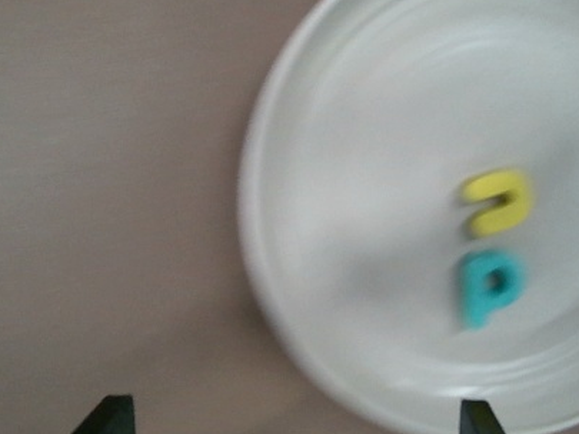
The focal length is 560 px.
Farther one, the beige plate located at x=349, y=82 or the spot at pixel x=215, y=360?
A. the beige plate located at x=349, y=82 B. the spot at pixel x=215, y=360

B.

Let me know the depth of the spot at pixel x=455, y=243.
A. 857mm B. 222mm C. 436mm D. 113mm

B.

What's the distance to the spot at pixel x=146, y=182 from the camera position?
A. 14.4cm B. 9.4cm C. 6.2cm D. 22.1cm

D.

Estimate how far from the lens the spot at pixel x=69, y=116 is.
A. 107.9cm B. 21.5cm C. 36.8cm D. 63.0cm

B.

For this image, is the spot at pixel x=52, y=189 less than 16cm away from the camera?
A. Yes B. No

B.

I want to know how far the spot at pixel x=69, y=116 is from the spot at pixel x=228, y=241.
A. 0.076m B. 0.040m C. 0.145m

A.

